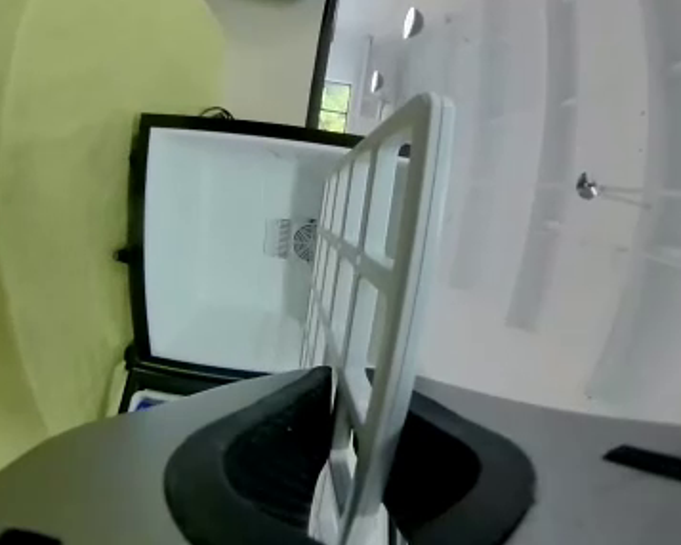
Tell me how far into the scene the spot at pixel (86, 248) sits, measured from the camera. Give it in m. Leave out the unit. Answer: 0.32
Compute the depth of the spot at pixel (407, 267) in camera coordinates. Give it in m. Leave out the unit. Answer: 0.07
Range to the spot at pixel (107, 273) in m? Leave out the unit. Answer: 0.37
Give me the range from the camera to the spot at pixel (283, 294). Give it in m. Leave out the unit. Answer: 0.66
